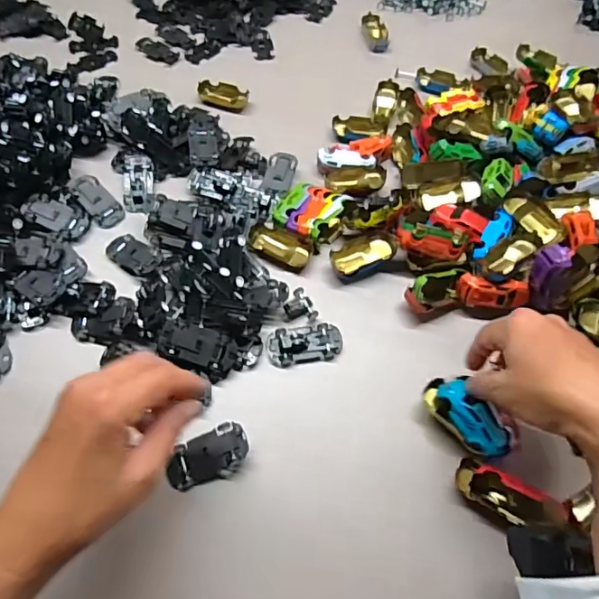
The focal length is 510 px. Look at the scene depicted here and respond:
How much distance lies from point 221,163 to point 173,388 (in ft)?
0.977

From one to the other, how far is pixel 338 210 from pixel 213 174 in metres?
0.137

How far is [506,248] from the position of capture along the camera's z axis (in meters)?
0.492

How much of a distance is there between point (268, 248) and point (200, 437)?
0.631ft

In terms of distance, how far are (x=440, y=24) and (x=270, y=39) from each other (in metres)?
0.254

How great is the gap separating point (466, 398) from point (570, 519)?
0.325ft

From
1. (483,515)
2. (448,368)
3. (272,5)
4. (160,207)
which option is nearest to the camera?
(483,515)

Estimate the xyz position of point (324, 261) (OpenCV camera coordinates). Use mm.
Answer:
(24, -39, 502)

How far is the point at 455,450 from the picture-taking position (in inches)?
16.10

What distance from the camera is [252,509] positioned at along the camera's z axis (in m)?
0.407

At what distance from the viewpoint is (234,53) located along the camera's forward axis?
66.3 centimetres

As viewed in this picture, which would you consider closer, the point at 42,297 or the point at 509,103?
the point at 42,297

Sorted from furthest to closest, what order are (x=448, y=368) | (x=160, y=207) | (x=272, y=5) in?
(x=272, y=5), (x=160, y=207), (x=448, y=368)

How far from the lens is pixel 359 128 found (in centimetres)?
59.8

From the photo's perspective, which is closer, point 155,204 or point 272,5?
point 155,204

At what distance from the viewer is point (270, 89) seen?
0.627 m

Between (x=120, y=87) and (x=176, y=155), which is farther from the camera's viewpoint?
(x=120, y=87)

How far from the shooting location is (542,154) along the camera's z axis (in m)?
0.550

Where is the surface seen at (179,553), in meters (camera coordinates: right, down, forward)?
(-0.089, 0.186, 0.382)

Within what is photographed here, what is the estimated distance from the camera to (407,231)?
1.557 feet

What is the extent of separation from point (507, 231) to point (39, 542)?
446 mm

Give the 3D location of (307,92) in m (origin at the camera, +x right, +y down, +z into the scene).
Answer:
(0.010, -0.263, 0.628)

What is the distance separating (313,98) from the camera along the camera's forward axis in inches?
24.57
